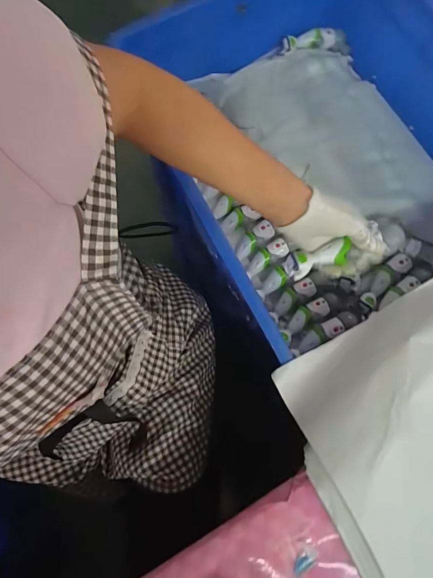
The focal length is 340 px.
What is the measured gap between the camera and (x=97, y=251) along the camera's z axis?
0.774 ft

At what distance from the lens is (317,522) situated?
311 mm

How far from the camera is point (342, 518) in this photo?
0.301m

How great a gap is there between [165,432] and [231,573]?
17.4 centimetres

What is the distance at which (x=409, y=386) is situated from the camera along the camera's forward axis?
34.9 cm

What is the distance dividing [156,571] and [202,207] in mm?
392

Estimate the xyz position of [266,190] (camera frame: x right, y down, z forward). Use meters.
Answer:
(0.053, -0.104, 0.358)

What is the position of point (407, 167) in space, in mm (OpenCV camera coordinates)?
(358, -227, 632)

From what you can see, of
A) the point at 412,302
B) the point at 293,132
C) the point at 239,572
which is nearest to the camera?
the point at 239,572

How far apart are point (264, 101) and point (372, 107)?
0.708ft

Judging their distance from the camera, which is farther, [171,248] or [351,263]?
[171,248]

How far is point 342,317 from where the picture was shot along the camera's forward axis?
0.550 metres

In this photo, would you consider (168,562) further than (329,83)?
No

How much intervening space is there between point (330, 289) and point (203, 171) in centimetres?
31.5

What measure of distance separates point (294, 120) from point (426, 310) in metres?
0.432

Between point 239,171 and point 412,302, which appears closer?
point 239,171

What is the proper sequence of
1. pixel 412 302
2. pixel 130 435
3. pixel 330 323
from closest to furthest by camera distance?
pixel 412 302
pixel 130 435
pixel 330 323

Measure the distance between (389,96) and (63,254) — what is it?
70.9cm

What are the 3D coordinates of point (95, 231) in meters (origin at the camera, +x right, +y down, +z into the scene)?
(-0.083, -0.039, 0.233)

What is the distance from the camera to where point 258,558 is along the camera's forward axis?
1.008 ft

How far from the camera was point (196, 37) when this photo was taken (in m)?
0.566

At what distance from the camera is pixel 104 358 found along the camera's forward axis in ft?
0.901

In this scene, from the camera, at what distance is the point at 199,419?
1.567ft
